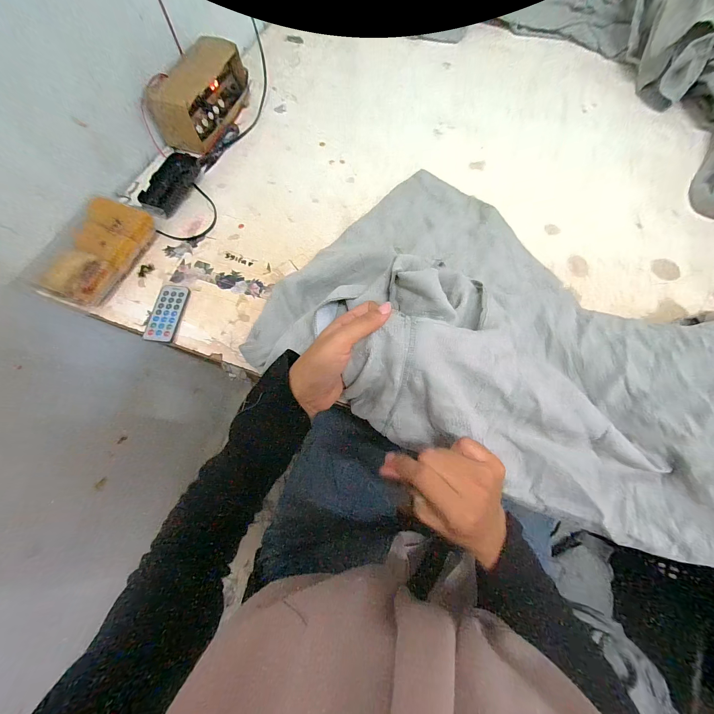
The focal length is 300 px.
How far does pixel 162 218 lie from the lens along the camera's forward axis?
441 mm

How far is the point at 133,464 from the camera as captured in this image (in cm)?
69.1

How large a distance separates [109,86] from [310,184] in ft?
0.967

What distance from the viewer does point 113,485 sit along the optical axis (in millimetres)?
655

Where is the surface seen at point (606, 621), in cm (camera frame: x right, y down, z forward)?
(56.9, 60.4, 68.8)

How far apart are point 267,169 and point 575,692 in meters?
0.688

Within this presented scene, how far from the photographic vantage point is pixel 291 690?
15.6 centimetres

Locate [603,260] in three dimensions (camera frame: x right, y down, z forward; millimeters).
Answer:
(352, -138, 431)

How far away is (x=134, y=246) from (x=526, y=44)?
799 millimetres

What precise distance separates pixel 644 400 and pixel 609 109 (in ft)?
1.816

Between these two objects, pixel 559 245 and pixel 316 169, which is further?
pixel 316 169

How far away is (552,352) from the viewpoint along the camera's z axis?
0.364 m

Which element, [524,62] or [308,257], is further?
[524,62]

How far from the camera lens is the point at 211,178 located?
0.487 metres

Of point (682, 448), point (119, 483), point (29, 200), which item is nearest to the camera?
point (682, 448)

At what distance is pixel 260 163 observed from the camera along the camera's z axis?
0.501 meters

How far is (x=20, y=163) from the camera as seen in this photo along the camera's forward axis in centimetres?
36.5

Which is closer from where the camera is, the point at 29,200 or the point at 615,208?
the point at 29,200

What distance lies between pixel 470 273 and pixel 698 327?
0.243 meters

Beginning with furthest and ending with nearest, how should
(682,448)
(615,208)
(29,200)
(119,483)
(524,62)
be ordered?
(119,483), (524,62), (615,208), (29,200), (682,448)

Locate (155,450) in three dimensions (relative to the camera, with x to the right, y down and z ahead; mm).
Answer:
(-495, 230, 739)

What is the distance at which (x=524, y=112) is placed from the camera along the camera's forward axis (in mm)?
533

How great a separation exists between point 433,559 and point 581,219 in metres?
0.528
